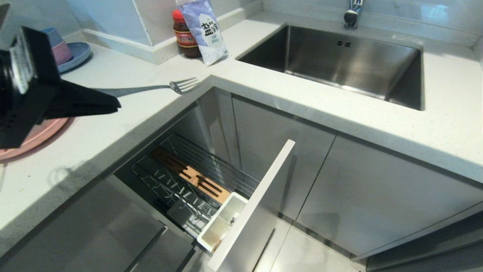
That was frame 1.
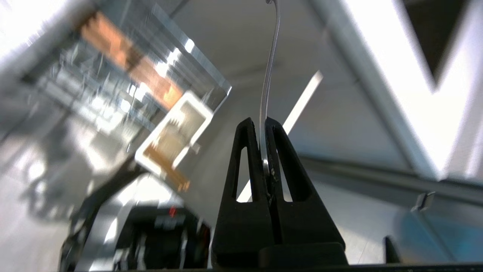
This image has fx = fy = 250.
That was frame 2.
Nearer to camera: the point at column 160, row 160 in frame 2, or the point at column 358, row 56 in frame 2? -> The point at column 358, row 56 in frame 2
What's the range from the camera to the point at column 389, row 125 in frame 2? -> 50.1 cm
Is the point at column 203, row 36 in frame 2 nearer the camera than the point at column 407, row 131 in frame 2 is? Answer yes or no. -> No
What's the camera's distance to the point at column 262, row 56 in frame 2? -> 54.3 cm
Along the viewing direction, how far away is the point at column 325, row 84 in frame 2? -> 50.2 cm
